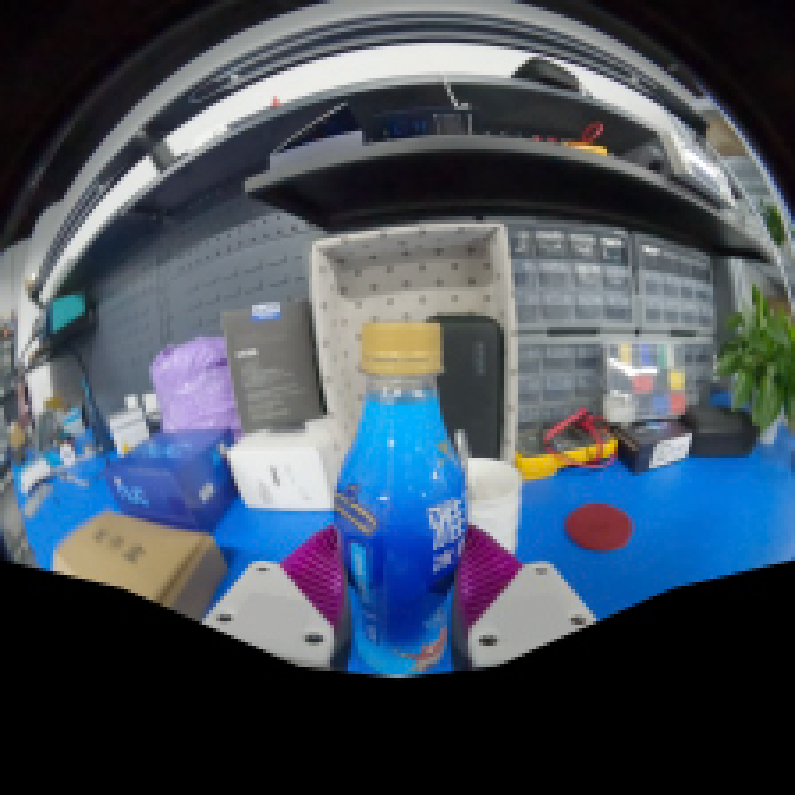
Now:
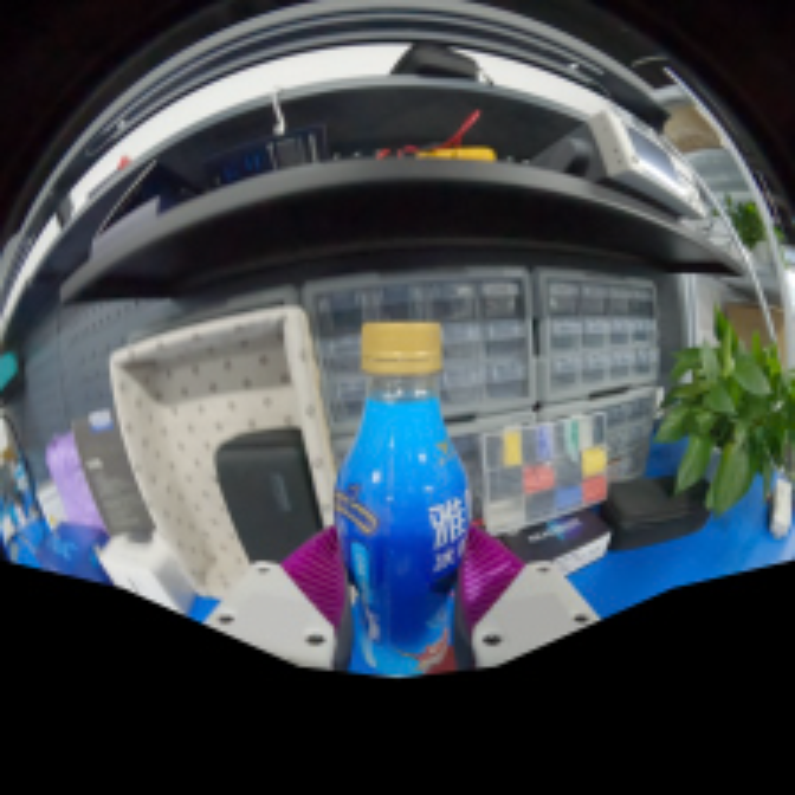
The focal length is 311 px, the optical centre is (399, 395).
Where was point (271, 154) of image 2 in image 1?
[436, 122]
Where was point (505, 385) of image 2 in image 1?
[617, 311]
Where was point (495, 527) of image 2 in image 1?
[614, 417]
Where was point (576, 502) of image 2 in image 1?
[666, 409]
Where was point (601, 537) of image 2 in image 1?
[685, 435]
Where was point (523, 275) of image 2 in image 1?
[625, 235]
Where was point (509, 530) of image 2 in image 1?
[623, 421]
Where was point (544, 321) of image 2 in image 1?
[639, 270]
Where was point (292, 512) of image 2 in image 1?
[484, 376]
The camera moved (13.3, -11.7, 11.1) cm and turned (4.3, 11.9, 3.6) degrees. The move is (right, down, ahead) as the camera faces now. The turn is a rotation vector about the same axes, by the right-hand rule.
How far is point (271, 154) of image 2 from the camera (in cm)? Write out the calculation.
In image 1: (436, 122)
Lens distortion: too large to triangulate
Depth ≈ 30.2 cm
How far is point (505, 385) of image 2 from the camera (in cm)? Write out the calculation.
In image 1: (617, 311)
Lens distortion: too large to triangulate
Depth ≈ 38.4 cm
